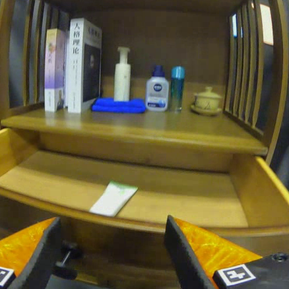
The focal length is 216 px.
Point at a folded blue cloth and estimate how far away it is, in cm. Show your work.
Pixel: (118, 106)
Opposite edges: (91, 105), (145, 106)
Size in the image = sqrt((145 - 91)^2 + (106 - 105)^2) = 54 px
Actual size ≈ 13.6 cm
Distance from the camera = focal length * actual size / size in the image = 216 * 13.6 / 54 = 54.4 cm
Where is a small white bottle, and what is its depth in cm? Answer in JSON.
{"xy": [156, 89], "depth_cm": 55.6}
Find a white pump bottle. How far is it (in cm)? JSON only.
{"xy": [123, 74], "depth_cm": 57.0}
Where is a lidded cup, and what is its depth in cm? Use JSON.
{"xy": [206, 102], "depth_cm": 54.6}
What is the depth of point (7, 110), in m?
0.444
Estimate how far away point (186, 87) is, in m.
0.643
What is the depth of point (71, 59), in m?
0.483
